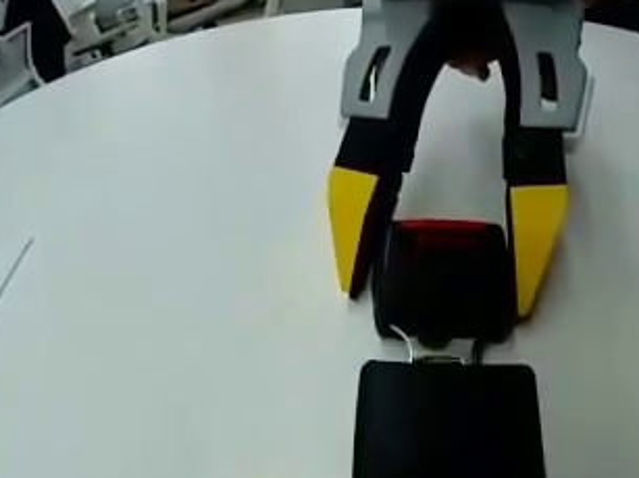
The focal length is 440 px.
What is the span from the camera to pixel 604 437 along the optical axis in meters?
0.112

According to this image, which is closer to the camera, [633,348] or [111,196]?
[633,348]

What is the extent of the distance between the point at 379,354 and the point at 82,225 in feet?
0.709

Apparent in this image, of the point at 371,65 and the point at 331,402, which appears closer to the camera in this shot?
the point at 331,402

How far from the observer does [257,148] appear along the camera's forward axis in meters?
0.284

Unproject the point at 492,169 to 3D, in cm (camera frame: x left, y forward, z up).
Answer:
(-9.4, 23.1, 4.1)

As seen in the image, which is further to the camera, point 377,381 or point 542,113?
point 542,113

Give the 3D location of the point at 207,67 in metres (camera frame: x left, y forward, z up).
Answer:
(0.131, 0.451, 0.188)

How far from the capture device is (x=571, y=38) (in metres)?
0.144

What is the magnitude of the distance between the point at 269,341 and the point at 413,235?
6.8cm

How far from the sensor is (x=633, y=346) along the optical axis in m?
0.135

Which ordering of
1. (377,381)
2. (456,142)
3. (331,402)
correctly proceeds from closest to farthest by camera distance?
1. (377,381)
2. (331,402)
3. (456,142)

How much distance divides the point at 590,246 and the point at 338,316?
0.395ft

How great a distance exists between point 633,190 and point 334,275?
17.6 centimetres

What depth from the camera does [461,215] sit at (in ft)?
0.673

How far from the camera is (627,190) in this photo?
0.205 meters

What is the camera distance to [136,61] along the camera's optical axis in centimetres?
57.0

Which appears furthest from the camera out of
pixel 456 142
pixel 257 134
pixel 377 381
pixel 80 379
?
pixel 257 134

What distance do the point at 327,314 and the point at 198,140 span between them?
0.645 ft

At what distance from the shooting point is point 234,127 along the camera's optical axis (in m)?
0.316

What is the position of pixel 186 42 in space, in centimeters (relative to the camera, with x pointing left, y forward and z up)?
(20.7, 58.2, 28.6)

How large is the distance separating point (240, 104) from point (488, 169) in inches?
8.21

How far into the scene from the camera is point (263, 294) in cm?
18.7
